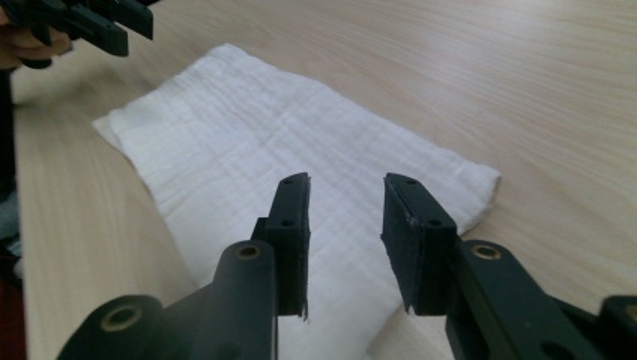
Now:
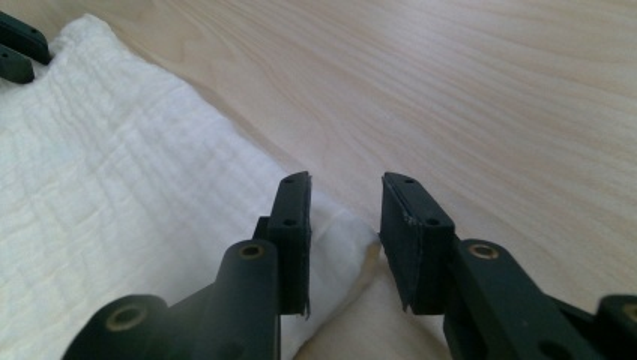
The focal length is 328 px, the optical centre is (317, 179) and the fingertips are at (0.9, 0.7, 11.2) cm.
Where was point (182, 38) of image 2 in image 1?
[303, 59]
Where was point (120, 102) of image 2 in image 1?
[281, 98]
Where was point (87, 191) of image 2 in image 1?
[261, 156]
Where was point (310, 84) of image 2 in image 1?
[414, 90]
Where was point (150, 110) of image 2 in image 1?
[306, 103]
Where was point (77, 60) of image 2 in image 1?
[233, 72]
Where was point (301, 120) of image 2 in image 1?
[412, 112]
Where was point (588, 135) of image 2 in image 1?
out of view
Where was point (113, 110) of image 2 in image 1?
[275, 103]
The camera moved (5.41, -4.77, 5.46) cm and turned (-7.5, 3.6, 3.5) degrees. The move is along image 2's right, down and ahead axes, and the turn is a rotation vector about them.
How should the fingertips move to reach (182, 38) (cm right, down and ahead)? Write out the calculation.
Match in image 1: (303, 59)
Lens distortion: small
With the camera's turn undone = (303, 59) rotated by (7.5, -3.6, -3.5) degrees = (272, 9)
Shift in x = 272 - 182 = 90 px
Pixels from centre = 272 - 317 = -45 px
Depth = (focal length * move right - pixels from centre * move ahead) / shift = (328 * 5.41 - (-45) * 5.46) / 90 = (1774.48 - (-245.7)) / 90 = 2020.18 / 90 = 22.4 cm
Right of the camera ~ -9.3 cm
Down from the camera ~ -9.8 cm
Offset = (right, down, depth) - fingertips = (-9.3, -9.8, 22.4) - (0.9, 0.7, 11.2) = (-10.2, -10.5, 11.2) cm
Would closing now pinch that exact spot? no
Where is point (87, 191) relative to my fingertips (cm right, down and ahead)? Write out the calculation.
Match in image 1: (261, 156)
Lens distortion: small
With the camera's turn undone = (261, 156) rotated by (7.5, -3.6, -3.5) degrees = (236, 116)
Shift in x = 236 - 87 = 149 px
Pixels from centre = 236 - 317 = -81 px
Depth = (focal length * move right - pixels from centre * move ahead) / shift = (328 * 5.41 - (-81) * 5.46) / 149 = (1774.48 - (-442.26)) / 149 = 2216.74 / 149 = 14.9 cm
Right of the camera = (x - centre x) * depth / focal length = (87 - 317) * 14.9 / 328 = -10.4 cm
Down from the camera = (y - centre y) * depth / focal length = (191 - 179) * 14.9 / 328 = 0.5 cm
Offset = (right, down, depth) - fingertips = (-10.4, 0.5, 14.9) - (0.9, 0.7, 11.2) = (-11.3, -0.2, 3.7) cm
Would closing now pinch that exact spot? no
